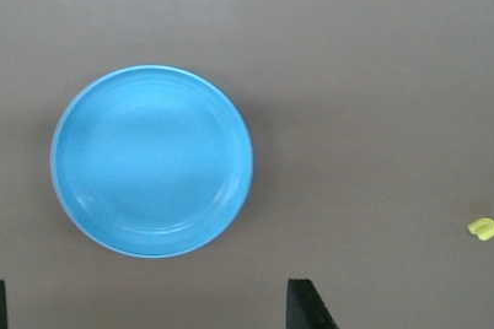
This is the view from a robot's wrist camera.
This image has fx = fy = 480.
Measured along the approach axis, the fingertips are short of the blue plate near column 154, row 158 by 32.8 cm.
